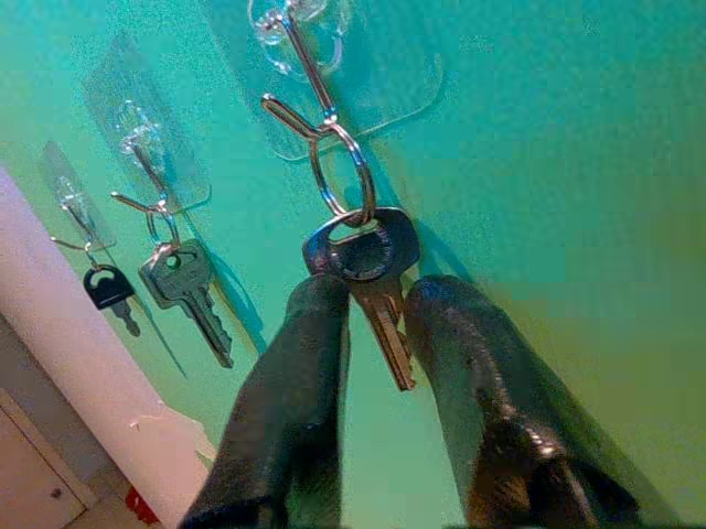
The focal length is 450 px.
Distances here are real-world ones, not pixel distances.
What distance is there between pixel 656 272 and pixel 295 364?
6.3 centimetres

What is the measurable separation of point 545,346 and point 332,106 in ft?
0.226

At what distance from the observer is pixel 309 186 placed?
0.114 metres

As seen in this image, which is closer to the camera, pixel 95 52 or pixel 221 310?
pixel 95 52

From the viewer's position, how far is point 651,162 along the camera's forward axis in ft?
0.225

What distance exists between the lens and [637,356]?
3.41 inches

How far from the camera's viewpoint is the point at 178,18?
0.368 feet

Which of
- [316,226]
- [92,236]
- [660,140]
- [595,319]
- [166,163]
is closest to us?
[660,140]

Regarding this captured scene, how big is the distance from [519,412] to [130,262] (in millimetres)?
211

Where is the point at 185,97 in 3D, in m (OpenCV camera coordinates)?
(-0.048, -0.046, 0.127)

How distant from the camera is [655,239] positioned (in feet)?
0.244

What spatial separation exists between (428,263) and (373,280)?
0.014 meters

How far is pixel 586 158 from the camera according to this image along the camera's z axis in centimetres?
7.3

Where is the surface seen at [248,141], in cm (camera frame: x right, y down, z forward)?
(-2.8, -3.2, 12.0)

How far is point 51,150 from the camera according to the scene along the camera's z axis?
0.215m

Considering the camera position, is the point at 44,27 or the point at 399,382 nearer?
the point at 399,382

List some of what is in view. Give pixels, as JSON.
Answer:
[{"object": "ring", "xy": [365, 173]}]

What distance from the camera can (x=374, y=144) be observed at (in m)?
0.097
